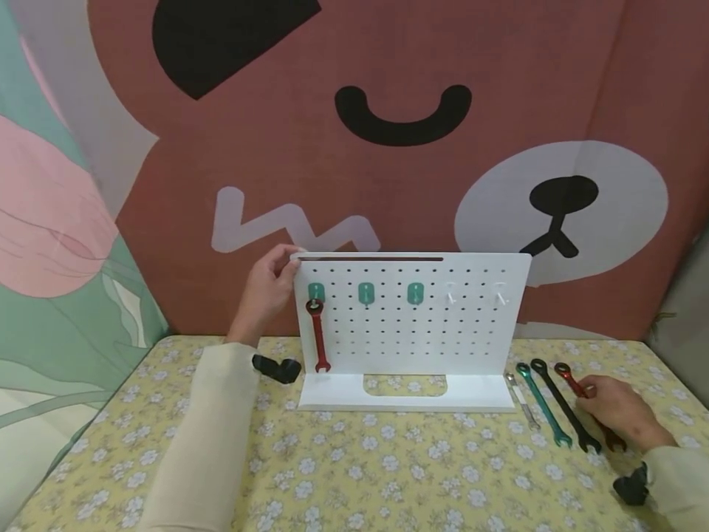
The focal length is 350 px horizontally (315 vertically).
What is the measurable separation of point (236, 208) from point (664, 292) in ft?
2.659

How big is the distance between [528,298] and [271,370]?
20.72 inches

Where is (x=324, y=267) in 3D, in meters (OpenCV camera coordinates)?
(-0.046, 0.003, 0.534)

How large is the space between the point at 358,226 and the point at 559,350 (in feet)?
1.603

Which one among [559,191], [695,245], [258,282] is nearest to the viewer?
[258,282]

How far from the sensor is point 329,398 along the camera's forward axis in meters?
0.597

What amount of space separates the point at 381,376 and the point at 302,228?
0.329 m

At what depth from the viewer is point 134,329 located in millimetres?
696

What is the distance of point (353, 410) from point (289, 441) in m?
0.109

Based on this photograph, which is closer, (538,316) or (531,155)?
(531,155)

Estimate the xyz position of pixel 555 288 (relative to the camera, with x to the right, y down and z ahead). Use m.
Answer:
(0.398, 0.048, 0.663)

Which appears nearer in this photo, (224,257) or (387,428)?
(387,428)

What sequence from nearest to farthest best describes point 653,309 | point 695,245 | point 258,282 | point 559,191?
point 258,282 < point 559,191 < point 695,245 < point 653,309

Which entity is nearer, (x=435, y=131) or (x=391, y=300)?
(x=435, y=131)

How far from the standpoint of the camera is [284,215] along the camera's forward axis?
0.593 metres

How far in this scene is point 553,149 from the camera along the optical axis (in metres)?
0.492

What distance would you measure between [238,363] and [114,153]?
1.410 feet

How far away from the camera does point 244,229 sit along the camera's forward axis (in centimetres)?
61.7

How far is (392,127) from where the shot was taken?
49.3 centimetres

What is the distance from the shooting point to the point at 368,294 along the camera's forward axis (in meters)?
0.553

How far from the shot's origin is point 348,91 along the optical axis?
0.469 metres

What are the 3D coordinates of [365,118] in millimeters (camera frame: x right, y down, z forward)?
(15, -229, 487)

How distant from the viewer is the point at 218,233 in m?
0.624
